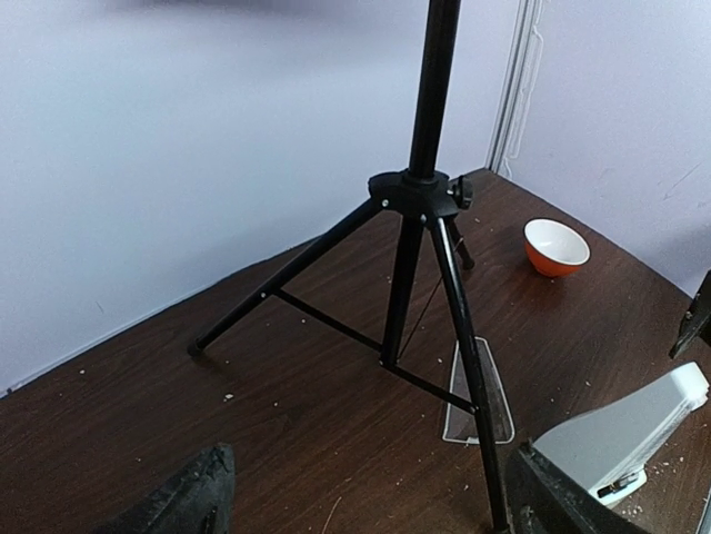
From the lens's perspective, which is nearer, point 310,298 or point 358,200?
point 310,298

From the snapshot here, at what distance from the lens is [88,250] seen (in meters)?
0.36

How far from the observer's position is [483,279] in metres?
0.55

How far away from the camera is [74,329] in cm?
39.3

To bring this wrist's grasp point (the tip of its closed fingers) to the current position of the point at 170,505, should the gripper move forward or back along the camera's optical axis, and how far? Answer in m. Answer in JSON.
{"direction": "back", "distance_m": 0.032}

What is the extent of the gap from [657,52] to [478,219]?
50.5 cm

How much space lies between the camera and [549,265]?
20.96 inches

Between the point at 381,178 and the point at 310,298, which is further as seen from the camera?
the point at 310,298

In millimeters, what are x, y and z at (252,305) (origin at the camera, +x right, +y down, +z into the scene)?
(-109, 26, 350)

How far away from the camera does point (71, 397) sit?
1.142ft

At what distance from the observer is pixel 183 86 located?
346 millimetres

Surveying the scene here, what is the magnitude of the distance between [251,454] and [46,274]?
1.058 feet

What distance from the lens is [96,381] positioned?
1.220ft

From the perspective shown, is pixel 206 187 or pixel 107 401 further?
pixel 206 187

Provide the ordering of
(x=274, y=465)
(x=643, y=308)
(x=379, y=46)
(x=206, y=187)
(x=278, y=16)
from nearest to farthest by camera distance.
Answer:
(x=274, y=465) → (x=278, y=16) → (x=206, y=187) → (x=379, y=46) → (x=643, y=308)

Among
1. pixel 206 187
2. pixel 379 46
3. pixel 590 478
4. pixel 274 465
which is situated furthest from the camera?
pixel 379 46

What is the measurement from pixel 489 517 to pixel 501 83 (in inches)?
32.24

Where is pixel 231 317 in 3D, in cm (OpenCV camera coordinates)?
(-13.8, 4.1, 36.7)

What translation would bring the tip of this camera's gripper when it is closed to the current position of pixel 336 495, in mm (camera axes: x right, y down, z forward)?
(-30, 156, 223)

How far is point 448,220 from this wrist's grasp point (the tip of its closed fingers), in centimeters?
19.3

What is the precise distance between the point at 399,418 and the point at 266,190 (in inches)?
13.67

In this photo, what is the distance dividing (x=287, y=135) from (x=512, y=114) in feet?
1.88

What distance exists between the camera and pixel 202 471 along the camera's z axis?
7.7cm

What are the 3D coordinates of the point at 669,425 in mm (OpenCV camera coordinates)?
(225, 109, 199)

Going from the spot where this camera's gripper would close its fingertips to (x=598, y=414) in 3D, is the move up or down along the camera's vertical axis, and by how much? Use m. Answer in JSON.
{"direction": "down", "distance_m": 0.064}

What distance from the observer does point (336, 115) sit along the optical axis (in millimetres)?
509

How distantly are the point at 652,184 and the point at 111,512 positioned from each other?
100.1 cm
